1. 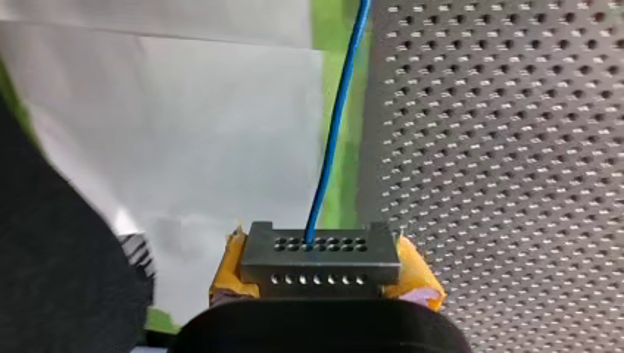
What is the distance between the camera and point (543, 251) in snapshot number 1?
The distance from the camera to point (543, 251) in snapshot number 1 is 0.451 metres.
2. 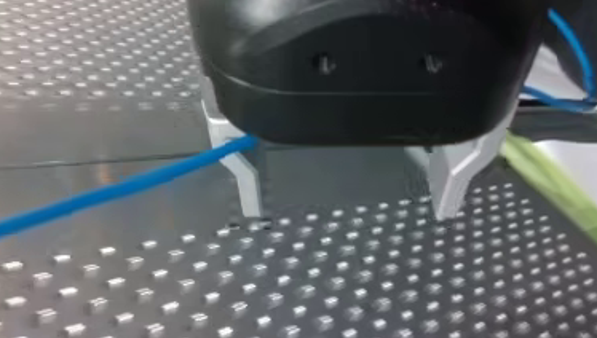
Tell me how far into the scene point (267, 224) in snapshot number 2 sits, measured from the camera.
In camera coordinates, point (267, 224) in snapshot number 2 has a depth of 0.286 metres.
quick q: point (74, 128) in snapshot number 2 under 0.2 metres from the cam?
No
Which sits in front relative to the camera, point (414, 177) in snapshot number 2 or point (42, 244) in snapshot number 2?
Depth-wise, of point (414, 177) in snapshot number 2 and point (42, 244) in snapshot number 2, the nearer is point (42, 244) in snapshot number 2.
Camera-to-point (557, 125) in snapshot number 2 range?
The distance between the camera and point (557, 125) in snapshot number 2 comes out to 0.554 metres.
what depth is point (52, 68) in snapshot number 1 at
The distance from the camera to point (52, 68) in snapshot number 1 is 0.497 metres.
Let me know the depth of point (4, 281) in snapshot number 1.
The camera is separated from point (4, 281) in snapshot number 1 by 0.481 metres.
